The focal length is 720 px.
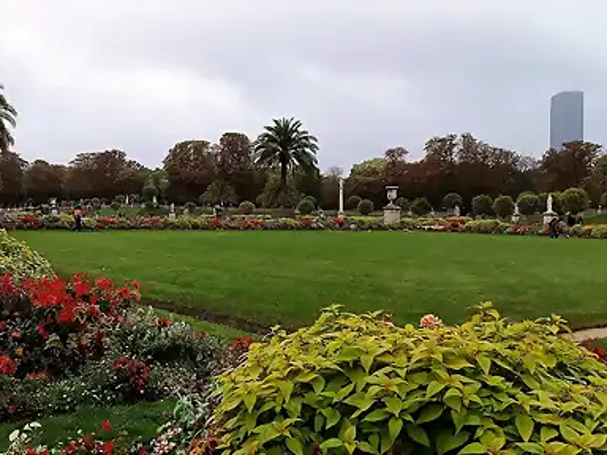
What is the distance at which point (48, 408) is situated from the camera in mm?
4655

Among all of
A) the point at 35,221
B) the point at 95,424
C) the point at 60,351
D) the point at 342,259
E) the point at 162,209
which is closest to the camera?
the point at 95,424

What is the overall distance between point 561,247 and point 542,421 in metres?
21.5

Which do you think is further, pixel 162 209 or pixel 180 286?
pixel 162 209

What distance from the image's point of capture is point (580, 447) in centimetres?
199

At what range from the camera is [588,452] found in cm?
199

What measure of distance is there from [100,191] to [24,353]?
67.3 m

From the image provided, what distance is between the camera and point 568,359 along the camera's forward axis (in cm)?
271

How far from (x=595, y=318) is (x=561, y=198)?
1587 inches

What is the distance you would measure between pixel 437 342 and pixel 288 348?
0.50 m

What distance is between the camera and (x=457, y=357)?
2.30 metres

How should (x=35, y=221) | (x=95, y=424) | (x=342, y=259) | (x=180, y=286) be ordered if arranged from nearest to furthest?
(x=95, y=424) → (x=180, y=286) → (x=342, y=259) → (x=35, y=221)

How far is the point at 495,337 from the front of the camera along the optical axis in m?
2.70

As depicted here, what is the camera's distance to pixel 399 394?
212 cm

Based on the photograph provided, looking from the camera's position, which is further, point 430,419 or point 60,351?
point 60,351

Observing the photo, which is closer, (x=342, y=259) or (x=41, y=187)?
(x=342, y=259)

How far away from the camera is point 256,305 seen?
9505mm

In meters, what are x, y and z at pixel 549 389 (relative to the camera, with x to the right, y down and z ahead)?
(0.75, 0.50, 2.32)

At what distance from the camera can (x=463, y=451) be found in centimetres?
199

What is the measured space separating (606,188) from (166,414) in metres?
64.6

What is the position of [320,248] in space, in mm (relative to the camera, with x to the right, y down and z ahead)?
(426, 569, 19398)

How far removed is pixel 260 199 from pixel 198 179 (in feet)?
38.0

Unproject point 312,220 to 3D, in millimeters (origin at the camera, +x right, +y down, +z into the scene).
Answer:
(387, -337, 34563)
